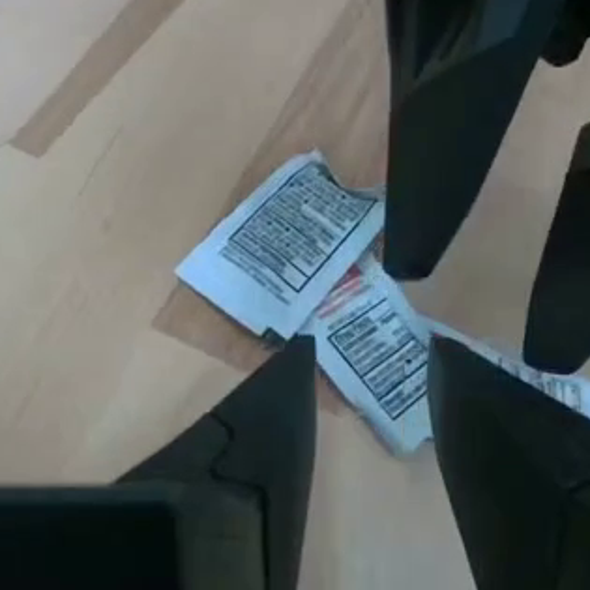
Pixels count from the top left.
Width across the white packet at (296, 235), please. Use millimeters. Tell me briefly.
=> Around 30 mm across.
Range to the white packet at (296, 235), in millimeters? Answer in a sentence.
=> The camera is 150 mm from the white packet at (296, 235).
